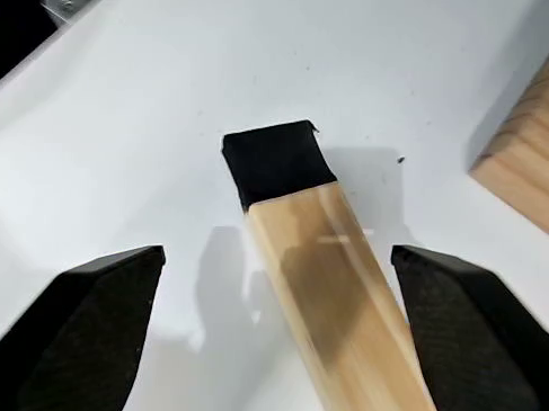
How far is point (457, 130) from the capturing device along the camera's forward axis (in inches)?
6.45

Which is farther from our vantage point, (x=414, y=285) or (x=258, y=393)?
(x=258, y=393)

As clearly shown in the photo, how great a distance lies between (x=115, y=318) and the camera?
0.074 metres

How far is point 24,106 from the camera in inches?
5.97

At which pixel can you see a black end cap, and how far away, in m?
[272,161], 0.150 m

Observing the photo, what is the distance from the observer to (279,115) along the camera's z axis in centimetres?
15.7

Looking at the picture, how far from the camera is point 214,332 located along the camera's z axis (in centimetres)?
12.7

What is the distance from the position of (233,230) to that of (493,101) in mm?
142

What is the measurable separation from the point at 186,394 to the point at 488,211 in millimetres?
150

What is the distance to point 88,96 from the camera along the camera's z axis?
0.155 metres

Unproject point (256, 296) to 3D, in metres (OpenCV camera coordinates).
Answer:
(-0.007, 0.037, 0.135)

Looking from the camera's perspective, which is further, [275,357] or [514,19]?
[514,19]

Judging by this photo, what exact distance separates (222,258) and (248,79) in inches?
3.26

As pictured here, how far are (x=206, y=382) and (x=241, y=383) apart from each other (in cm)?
1.3

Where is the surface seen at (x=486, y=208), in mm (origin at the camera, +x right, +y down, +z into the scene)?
(97, 2, 154)

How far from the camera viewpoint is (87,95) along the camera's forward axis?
0.155 metres

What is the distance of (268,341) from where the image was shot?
0.130 meters

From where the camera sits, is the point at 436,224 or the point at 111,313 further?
the point at 436,224
